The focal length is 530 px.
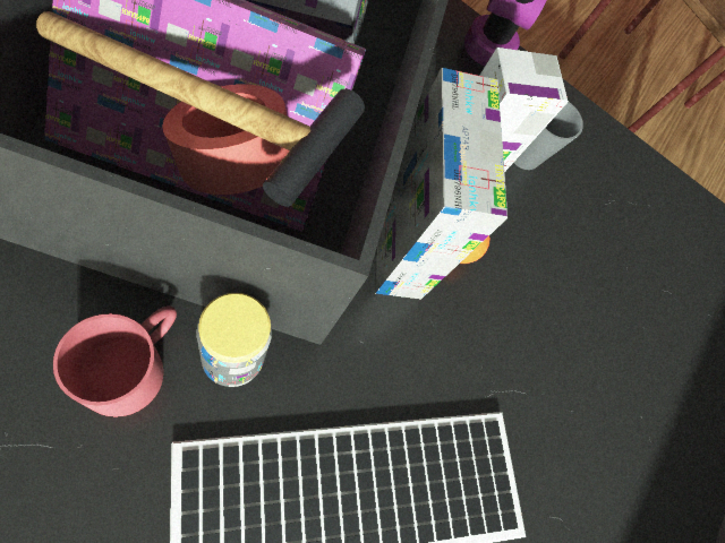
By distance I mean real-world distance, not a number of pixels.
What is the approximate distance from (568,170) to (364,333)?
0.410 metres

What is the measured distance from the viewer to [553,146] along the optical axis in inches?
27.57

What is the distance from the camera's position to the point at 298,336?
1.947 ft

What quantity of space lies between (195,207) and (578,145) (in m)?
0.633

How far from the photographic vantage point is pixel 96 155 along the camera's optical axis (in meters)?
0.578

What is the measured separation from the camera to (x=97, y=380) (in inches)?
20.84

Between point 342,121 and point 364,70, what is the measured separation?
1.215ft

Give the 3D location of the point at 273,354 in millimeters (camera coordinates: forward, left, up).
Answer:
(584, 98, -92)

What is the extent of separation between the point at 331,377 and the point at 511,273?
0.278 m

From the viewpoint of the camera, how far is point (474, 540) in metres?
0.549

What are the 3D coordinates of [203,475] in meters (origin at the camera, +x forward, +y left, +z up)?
(0.509, 0.152, -0.196)

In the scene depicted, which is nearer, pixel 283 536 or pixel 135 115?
pixel 283 536

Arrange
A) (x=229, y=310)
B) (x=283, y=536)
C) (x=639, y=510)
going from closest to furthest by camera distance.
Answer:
(x=229, y=310)
(x=283, y=536)
(x=639, y=510)

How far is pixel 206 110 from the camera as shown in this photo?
450 mm

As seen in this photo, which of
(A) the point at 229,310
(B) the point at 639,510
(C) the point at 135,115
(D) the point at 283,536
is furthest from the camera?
(B) the point at 639,510

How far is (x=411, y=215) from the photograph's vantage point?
530mm

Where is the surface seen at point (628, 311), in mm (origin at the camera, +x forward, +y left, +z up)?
(718, -359, -54)

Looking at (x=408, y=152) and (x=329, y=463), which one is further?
(x=408, y=152)

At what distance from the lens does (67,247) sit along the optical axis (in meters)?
0.528

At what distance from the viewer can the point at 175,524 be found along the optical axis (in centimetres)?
49.2

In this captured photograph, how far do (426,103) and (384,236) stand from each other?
166mm
